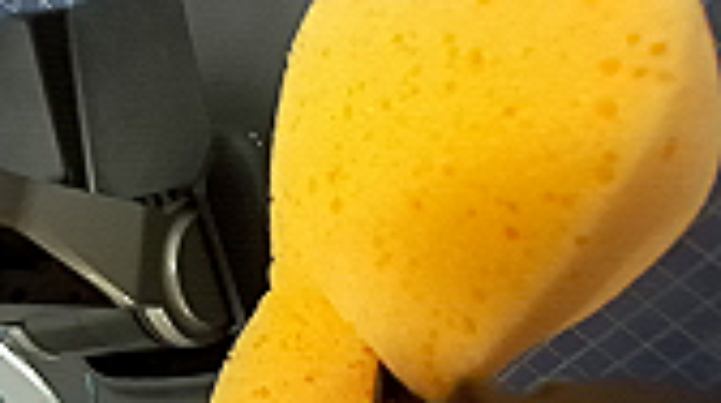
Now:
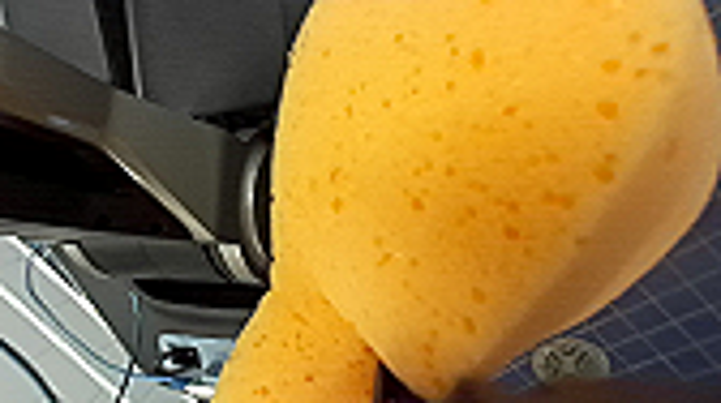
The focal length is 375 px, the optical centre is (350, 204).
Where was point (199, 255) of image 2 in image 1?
[131, 322]
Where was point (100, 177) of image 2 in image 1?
[25, 257]
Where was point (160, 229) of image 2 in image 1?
[79, 298]
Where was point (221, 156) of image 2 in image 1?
[144, 229]
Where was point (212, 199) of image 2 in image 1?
[133, 267]
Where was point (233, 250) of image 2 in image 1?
[161, 314]
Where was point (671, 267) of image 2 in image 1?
[631, 290]
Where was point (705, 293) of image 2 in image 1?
[671, 312]
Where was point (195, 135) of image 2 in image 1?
[117, 212]
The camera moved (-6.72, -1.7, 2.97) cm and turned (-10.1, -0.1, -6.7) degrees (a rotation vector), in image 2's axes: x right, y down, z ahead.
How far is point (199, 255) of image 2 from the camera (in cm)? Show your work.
In image 1: (131, 322)
Lens distortion: small
Corrected for the turn = (131, 322) rotated by (10.1, 0.1, 6.7) degrees = (131, 228)
Disparity in x = 131 - 199 = -68 px
Pixels from centre = 131 - 350 = -219 px
Depth = (focal length · move right - pixels from centre · move ahead) / disparity = (375 · (-6.72) - (-219) · 2.97) / (-68) = (-2520 - (-650.43)) / (-68) = -1869.57 / (-68) = 27.5 cm
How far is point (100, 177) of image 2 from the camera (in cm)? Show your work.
In image 1: (25, 257)
Lens distortion: small
Corrected for the turn = (25, 257) rotated by (10.1, 0.1, 6.7) degrees = (26, 153)
Disparity in x = 26 - 100 = -74 px
Pixels from centre = 26 - 350 = -324 px
Depth = (focal length · move right - pixels from centre · move ahead) / disparity = (375 · (-6.72) - (-324) · 2.97) / (-74) = (-2520 - (-962.28)) / (-74) = -1557.72 / (-74) = 21.1 cm
